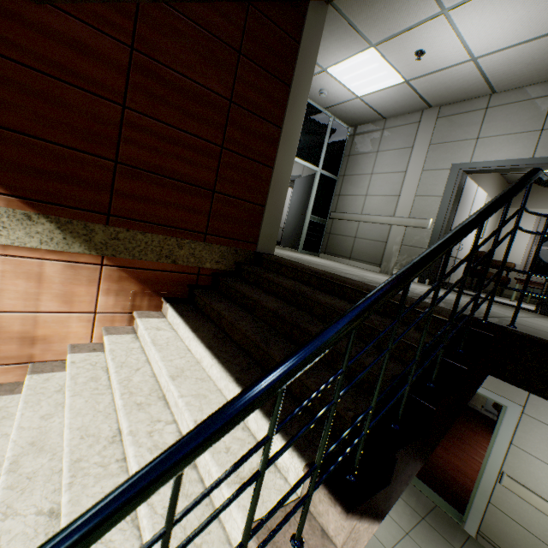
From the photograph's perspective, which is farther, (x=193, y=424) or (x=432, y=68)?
(x=432, y=68)

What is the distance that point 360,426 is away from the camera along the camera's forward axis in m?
1.30

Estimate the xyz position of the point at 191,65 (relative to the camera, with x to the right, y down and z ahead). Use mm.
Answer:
(-833, -2103, 2764)

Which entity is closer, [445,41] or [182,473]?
[182,473]

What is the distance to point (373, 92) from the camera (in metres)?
5.18

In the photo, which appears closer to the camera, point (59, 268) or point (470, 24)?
point (59, 268)

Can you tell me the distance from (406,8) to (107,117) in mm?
3718

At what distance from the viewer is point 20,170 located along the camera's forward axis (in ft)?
7.33

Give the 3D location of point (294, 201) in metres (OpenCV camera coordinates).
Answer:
(0.61, -2.09, 7.93)

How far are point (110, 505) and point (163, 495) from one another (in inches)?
37.1

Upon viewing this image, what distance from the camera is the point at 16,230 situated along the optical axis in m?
2.29

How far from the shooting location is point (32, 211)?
234 cm

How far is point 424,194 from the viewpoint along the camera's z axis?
5242 millimetres

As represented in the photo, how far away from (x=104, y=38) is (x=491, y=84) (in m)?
5.32

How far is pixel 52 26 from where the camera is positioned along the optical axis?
2.15 meters

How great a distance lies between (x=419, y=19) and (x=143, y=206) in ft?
13.5

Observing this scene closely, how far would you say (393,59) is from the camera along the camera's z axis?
13.9 ft

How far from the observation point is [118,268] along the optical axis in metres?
2.81

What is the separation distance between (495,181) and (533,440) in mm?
6683

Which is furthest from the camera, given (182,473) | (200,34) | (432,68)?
(432,68)

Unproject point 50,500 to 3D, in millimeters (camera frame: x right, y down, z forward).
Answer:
(-1207, 1225, 1482)

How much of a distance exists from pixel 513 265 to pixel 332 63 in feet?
22.6

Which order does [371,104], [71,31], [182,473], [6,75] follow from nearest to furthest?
[182,473] < [6,75] < [71,31] < [371,104]
